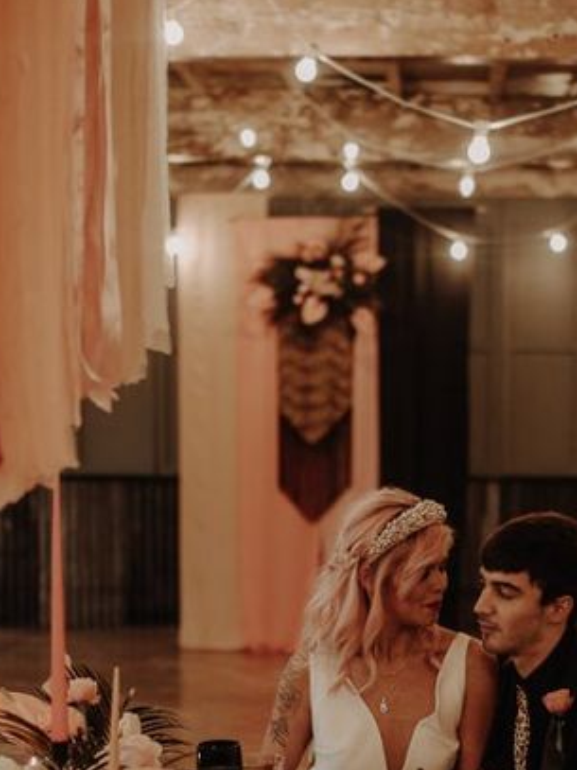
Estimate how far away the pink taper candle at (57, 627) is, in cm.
175.8
